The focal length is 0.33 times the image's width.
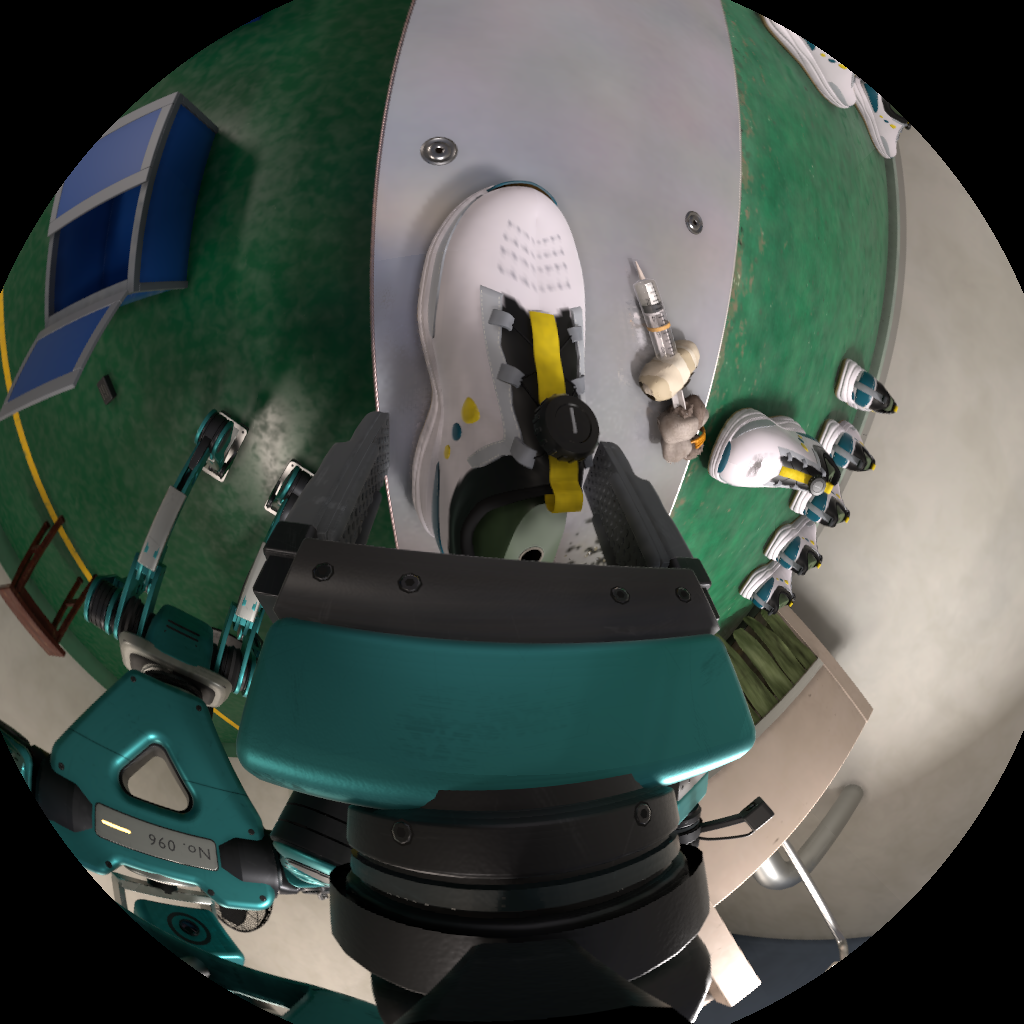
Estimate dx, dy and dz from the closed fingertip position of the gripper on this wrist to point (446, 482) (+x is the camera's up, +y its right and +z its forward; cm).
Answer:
(-1.4, -2.3, 0.8)

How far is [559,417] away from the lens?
0.337 ft

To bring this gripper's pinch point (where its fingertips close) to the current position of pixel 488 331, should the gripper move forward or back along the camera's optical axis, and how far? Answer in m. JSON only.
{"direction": "back", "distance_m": 0.038}

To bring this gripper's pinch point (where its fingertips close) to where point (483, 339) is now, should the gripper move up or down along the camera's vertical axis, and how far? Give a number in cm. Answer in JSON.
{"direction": "up", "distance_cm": 3.7}

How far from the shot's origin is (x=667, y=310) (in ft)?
0.657

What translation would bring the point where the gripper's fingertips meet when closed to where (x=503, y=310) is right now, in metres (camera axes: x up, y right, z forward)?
(0.049, 0.005, -0.039)

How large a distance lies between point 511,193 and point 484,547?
0.528 feet

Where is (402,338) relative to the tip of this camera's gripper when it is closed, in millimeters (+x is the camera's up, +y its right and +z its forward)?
(68, -52, 11)

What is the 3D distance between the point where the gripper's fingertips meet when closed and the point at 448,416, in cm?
2.8

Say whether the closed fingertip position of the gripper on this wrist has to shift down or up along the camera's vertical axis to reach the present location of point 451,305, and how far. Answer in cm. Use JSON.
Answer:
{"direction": "up", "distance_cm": 5.7}

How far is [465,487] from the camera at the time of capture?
0.142m

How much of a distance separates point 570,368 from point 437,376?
0.069m

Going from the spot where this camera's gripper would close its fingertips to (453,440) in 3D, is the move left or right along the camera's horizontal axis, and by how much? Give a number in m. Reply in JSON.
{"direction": "left", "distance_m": 0.018}

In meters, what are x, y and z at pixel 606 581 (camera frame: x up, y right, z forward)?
(-0.015, 0.021, 0.070)

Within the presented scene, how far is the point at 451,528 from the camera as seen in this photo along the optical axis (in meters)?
0.159

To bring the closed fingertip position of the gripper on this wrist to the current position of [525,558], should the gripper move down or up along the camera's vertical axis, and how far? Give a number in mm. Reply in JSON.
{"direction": "down", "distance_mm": 48}

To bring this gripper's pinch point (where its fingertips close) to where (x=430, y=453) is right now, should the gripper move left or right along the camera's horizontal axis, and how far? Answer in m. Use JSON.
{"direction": "left", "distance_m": 0.035}

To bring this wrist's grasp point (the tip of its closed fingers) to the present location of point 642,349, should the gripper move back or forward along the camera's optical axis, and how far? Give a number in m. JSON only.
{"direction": "forward", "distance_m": 0.063}

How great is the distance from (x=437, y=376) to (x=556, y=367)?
0.223 feet

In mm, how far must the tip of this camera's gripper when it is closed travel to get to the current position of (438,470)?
34
